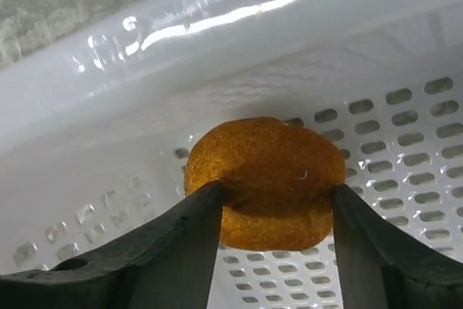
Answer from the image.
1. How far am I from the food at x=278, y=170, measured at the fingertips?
approx. 1.0 cm
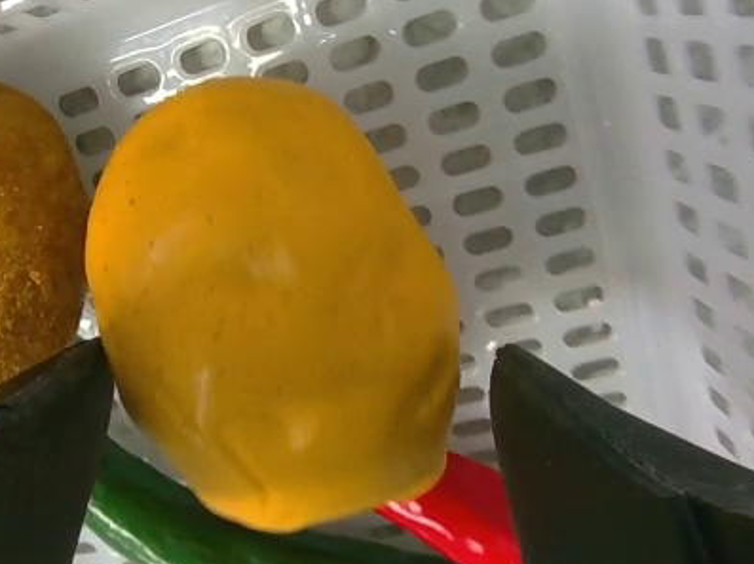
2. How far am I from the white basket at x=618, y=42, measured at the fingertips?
approx. 8.7 cm
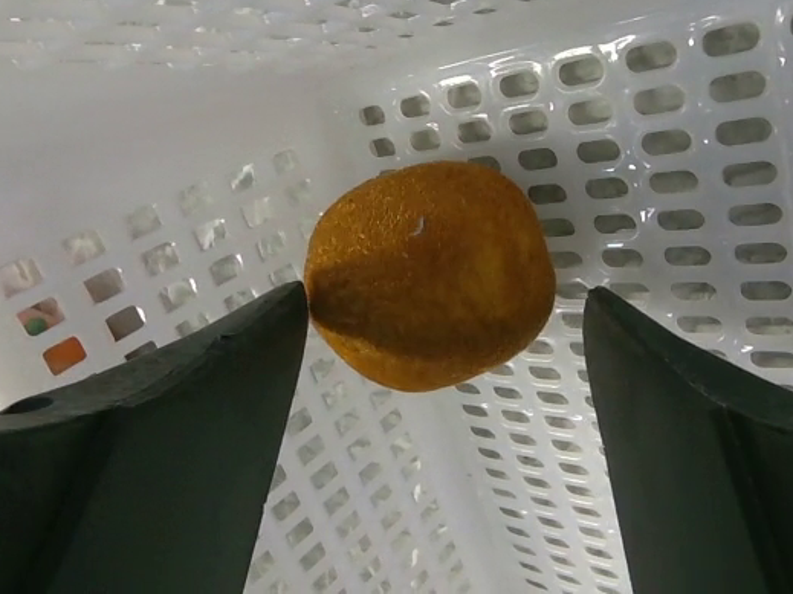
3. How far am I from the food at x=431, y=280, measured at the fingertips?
approx. 1.1 cm
